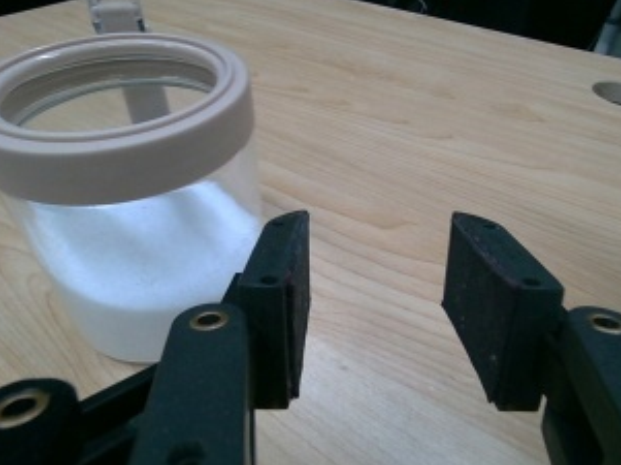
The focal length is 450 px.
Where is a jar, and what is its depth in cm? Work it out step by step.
Pixel: (157, 218)
Edge pixels: (30, 240), (251, 103)
Size in the image = sqrt((251 - 30)^2 + (240 - 103)^2) = 260 px
True size: about 7.5 cm
Depth = focal length * true size / size in the image = 450 * 7.5 / 260 = 13.0 cm
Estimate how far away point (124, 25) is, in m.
0.16
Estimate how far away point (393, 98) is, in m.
0.34
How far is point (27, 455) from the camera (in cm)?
4.9
